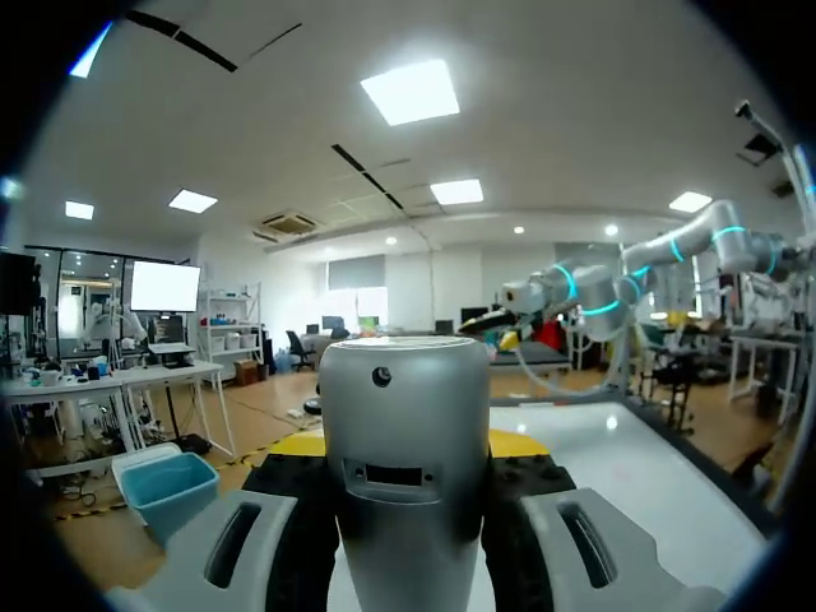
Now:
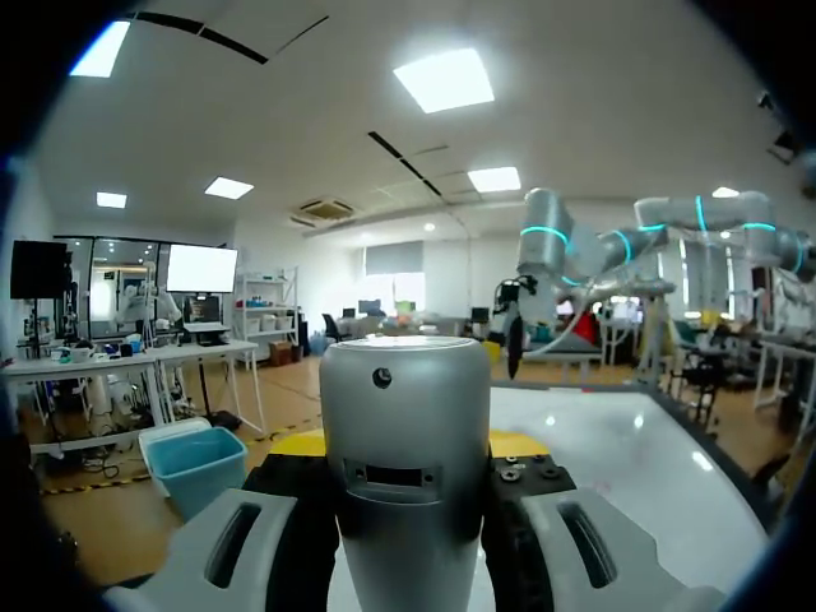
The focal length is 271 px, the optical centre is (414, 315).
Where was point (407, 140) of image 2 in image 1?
[370, 154]
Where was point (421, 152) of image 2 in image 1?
[384, 165]
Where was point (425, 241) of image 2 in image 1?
[386, 255]
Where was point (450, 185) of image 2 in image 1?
[412, 198]
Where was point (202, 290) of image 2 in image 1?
[165, 309]
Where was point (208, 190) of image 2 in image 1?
[172, 203]
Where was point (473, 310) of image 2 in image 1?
[437, 323]
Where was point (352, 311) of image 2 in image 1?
[316, 327]
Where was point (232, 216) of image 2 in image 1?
[196, 230]
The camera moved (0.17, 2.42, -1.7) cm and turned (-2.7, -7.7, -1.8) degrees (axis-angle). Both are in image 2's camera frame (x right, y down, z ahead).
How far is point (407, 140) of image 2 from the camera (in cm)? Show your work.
In image 1: (370, 154)
Lens distortion: too large to triangulate
Depth ≈ 227.8 cm
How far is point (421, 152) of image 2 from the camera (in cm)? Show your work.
In image 1: (384, 165)
Lens distortion: too large to triangulate
Depth ≈ 251.3 cm
